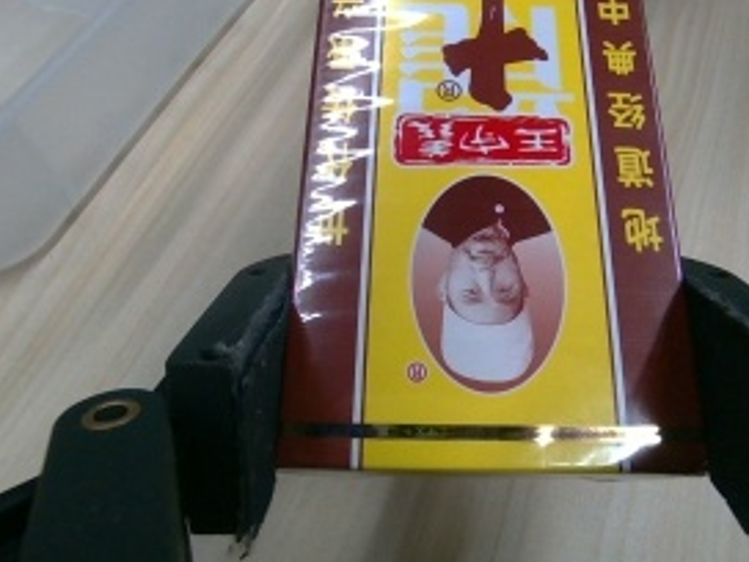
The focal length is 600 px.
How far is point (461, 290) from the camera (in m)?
0.087
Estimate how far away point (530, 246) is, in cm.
8.9
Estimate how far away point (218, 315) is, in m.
0.077
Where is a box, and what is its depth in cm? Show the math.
Location: (488, 345)
Edge pixels: (301, 199), (667, 199)
Size in pixels = 667 - 301 = 366 px
Actual size: about 5.6 cm
Depth = focal length * actual size / size in pixels = 600 * 5.6 / 366 = 9.2 cm
